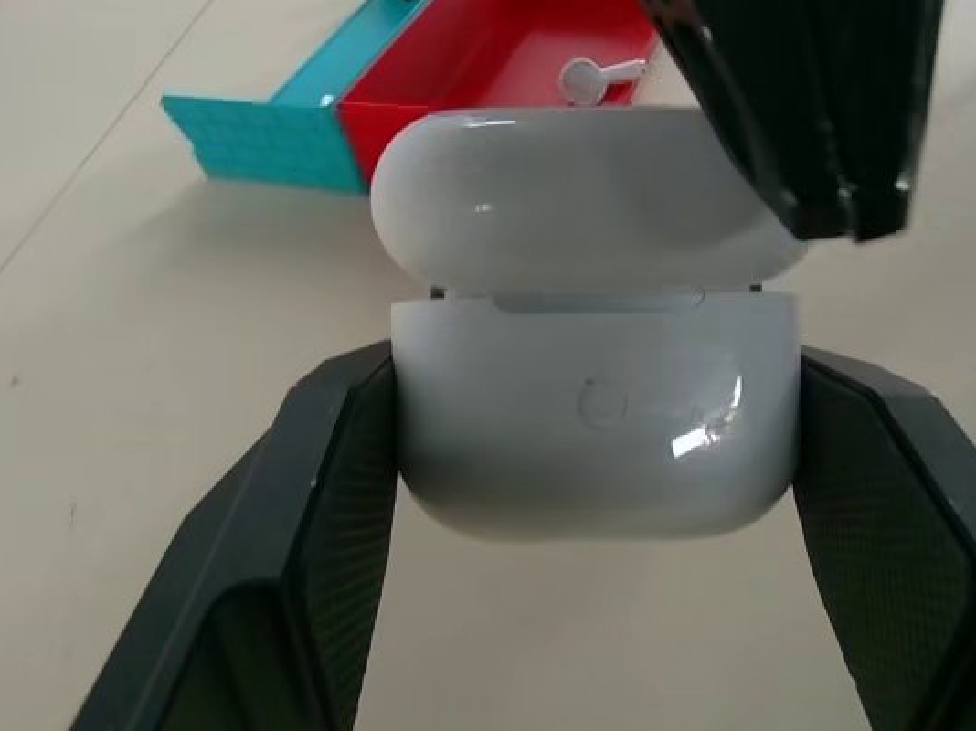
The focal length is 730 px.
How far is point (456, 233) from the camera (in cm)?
8.2
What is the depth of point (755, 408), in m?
0.085
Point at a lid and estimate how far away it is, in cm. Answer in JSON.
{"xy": [563, 190], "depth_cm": 8.1}
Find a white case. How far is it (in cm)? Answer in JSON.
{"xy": [589, 412], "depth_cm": 8.4}
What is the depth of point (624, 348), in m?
0.085
